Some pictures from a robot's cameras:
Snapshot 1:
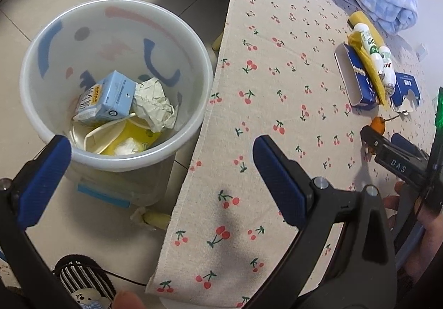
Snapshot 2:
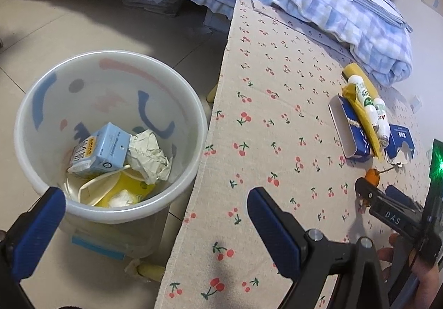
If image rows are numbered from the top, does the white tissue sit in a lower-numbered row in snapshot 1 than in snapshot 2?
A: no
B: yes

B

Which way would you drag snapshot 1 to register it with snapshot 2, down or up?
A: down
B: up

A

